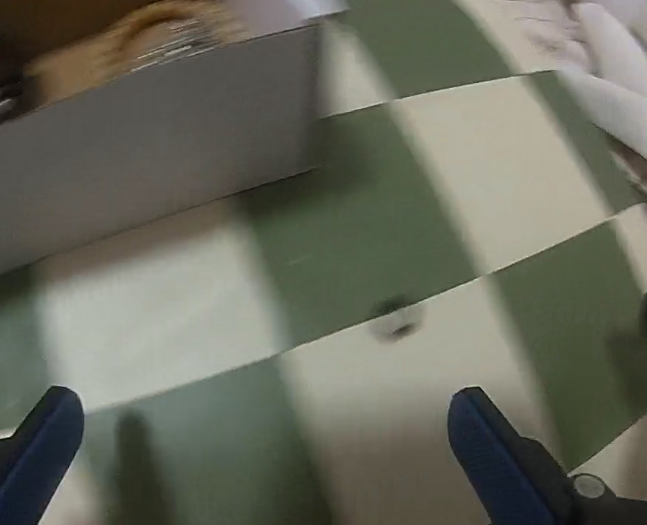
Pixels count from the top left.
What's the distance between point (441, 209) and the checkered table seen at (185, 510), in cm? A rough figure will do. Digits only.
=> 14
Estimate depth: point (266, 400). In cm, please. A rough figure will do. Digits only.
=> 14
From point (436, 132), how far is point (535, 261), in cm? A rough figure will do. Digits only.
=> 7
Using depth, how far is point (296, 441) from point (529, 308), in cm? A rough figure will do. Digits only.
=> 10
